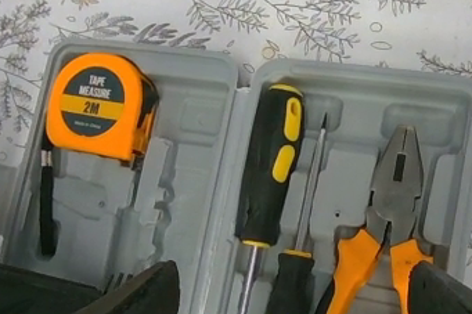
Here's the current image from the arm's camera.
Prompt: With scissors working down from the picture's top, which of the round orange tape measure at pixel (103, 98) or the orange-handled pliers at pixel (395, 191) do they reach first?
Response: the round orange tape measure

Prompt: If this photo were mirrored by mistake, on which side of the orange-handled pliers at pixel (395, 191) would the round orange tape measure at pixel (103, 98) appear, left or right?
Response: right

